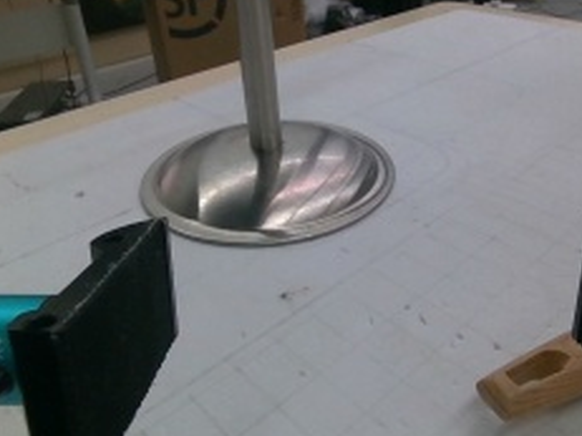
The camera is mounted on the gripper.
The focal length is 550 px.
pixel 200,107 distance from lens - 43.1cm
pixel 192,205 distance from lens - 29.5cm
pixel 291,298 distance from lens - 23.9cm
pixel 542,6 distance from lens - 324.0cm
